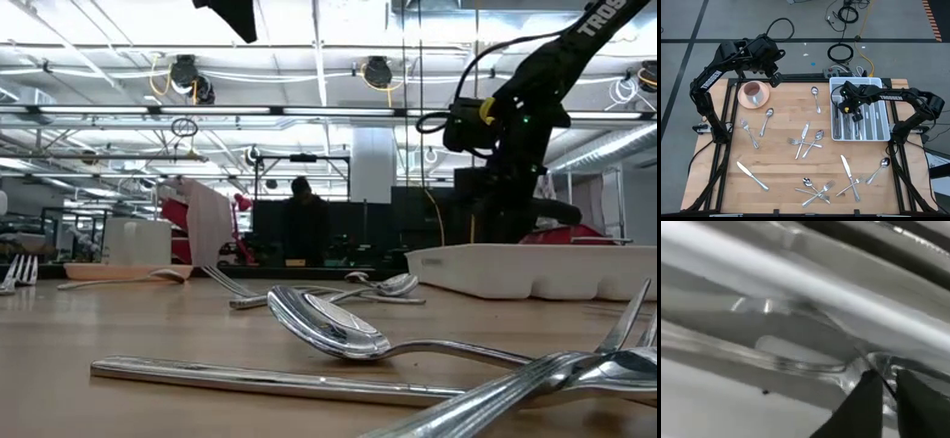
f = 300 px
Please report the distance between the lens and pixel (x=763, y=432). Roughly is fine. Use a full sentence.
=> The photo places pixel (x=763, y=432) at a depth of 0.12 m.
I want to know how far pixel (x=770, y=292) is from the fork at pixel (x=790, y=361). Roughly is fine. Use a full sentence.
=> A string stretched from pixel (x=770, y=292) to the fork at pixel (x=790, y=361) would measure 0.03 m.
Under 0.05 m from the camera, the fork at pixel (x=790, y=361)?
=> no
